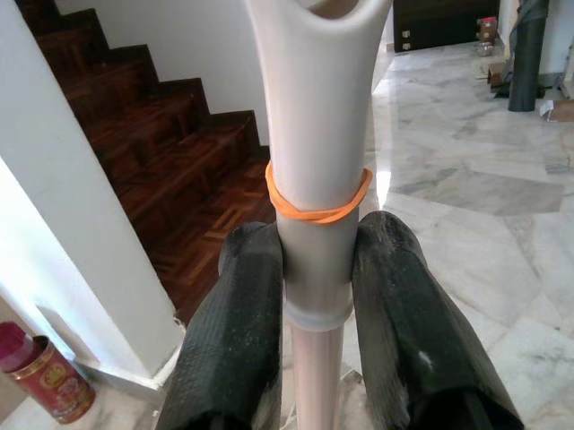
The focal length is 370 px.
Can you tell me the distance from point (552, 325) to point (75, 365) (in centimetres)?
132.9

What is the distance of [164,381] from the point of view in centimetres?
92.7

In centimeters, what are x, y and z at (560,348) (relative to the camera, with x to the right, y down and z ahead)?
(67.8, 33.6, 90.4)

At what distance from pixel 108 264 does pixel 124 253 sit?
46 millimetres

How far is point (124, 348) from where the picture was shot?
87.7 centimetres

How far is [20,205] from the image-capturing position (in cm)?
69.8

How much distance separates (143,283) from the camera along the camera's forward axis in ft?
2.93

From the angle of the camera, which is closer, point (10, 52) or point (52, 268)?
point (10, 52)

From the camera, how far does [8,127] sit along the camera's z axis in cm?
63.8

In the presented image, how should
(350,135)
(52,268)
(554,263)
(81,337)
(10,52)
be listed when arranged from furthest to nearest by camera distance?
(554,263) → (81,337) → (52,268) → (10,52) → (350,135)

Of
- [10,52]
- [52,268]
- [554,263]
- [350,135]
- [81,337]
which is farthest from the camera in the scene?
[554,263]

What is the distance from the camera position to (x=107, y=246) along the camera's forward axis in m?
0.81

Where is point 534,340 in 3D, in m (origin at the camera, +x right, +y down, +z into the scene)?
(0.634, 0.325, 0.932)

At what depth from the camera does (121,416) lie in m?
0.96

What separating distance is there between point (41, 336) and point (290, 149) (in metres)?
1.13

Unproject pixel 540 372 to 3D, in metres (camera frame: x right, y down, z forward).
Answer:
(0.603, 0.378, 0.868)

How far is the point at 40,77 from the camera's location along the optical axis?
2.233ft

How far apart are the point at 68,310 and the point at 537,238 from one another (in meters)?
1.44

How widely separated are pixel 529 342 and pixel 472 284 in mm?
228

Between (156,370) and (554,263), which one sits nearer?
(156,370)

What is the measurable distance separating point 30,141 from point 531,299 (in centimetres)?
128.8

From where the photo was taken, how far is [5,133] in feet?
2.08
